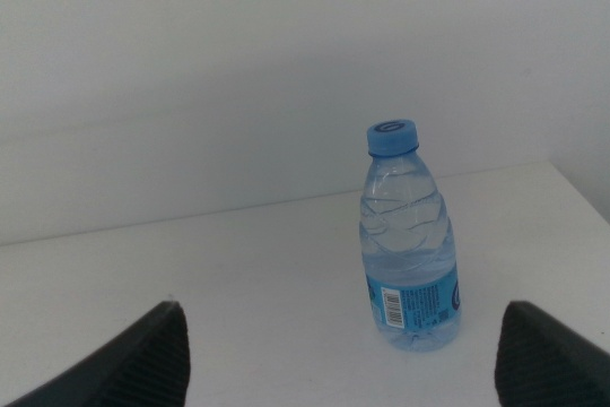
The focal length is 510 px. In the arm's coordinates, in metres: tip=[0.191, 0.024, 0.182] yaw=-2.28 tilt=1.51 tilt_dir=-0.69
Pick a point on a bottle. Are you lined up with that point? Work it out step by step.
Bottle: at (404, 225)
Where the gripper would land if lowered vertically: below the picture
Offset right in the picture ≈ 0.037 m
Offset up in the picture ≈ 0.200 m
Picture right, in the arm's axes = (cos(yaw), sin(yaw)) = (cos(-2.28), sin(-2.28)) = (-0.651, -0.759)
Picture up, in the arm's axes = (-sin(yaw), cos(yaw)) = (0.759, -0.651)
Move = offset right × picture right + offset up × picture up = 0.037 × (-0.651, -0.759) + 0.200 × (0.759, -0.651) = (0.128, -0.158) m
Target = tip + move = (0.191, 0.024) + (0.128, -0.158) = (0.319, -0.134) m
Distance to move = √(0.128² + (-0.158)²) = 0.203 m
Lined up (within 0.02 m)? 0.203 ≥ 0.02, so no
